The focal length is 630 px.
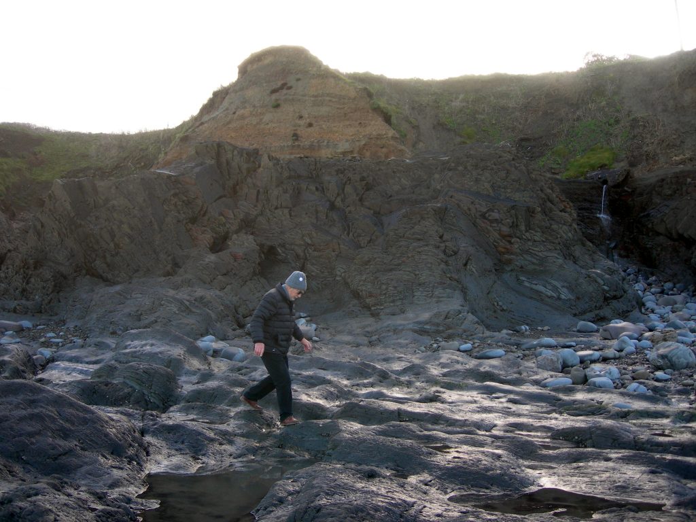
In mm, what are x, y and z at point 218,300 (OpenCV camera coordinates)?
(-2723, 836, 13156)

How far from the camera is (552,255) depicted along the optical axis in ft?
47.4

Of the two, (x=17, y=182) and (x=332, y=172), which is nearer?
(x=332, y=172)

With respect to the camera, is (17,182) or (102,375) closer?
(102,375)

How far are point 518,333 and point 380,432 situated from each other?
285 inches

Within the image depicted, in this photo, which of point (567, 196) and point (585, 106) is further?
point (585, 106)

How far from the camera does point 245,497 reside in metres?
4.67

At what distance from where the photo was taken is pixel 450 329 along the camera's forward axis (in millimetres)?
11766

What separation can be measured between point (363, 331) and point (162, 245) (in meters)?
5.75

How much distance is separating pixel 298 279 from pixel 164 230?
31.0ft

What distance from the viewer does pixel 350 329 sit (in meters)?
12.5

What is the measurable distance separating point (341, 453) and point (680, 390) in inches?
176

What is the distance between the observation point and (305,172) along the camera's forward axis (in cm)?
1630

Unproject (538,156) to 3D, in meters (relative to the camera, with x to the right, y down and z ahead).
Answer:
(9.63, -5.27, 31.58)

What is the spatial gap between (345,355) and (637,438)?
5.64 m

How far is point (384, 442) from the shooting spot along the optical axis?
5.29 metres

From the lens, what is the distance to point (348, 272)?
46.4 feet

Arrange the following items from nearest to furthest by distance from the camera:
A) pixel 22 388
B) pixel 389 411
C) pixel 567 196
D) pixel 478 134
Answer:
pixel 22 388 → pixel 389 411 → pixel 567 196 → pixel 478 134

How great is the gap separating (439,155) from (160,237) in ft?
24.8

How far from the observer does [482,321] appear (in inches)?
495

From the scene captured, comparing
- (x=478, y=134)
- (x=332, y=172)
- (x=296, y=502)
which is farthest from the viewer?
(x=478, y=134)

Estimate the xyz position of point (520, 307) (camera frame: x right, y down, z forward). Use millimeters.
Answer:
(3654, 987, 13266)

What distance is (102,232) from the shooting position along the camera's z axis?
1486cm
